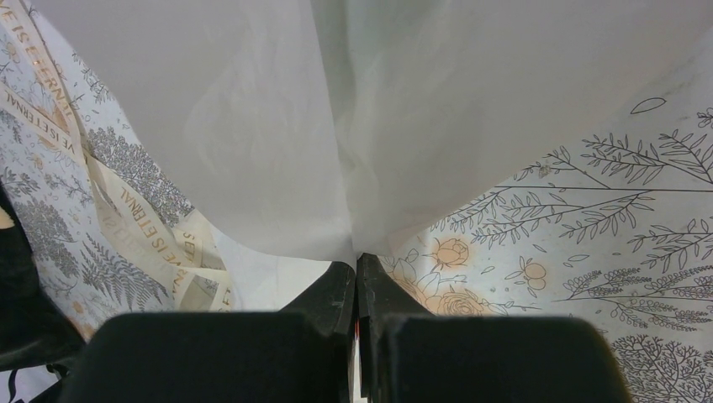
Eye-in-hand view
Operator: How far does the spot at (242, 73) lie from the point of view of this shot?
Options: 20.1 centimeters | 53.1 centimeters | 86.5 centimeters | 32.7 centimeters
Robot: 20.1 centimeters
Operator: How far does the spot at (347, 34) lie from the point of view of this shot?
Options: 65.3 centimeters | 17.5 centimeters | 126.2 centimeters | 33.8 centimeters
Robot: 17.5 centimeters
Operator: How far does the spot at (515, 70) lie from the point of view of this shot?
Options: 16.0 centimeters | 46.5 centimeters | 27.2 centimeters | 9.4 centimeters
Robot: 16.0 centimeters
